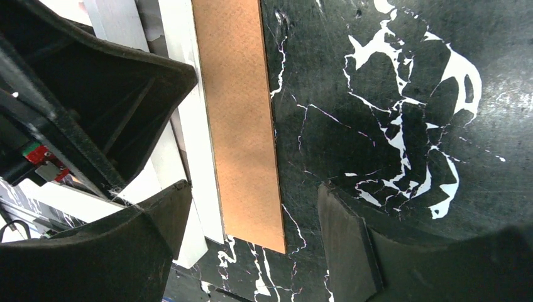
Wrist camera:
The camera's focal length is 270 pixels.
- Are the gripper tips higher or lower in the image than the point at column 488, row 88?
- Lower
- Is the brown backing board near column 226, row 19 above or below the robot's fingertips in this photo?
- Above
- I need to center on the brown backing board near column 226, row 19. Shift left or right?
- Left
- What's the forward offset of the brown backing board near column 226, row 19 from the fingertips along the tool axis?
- ~6.3 cm
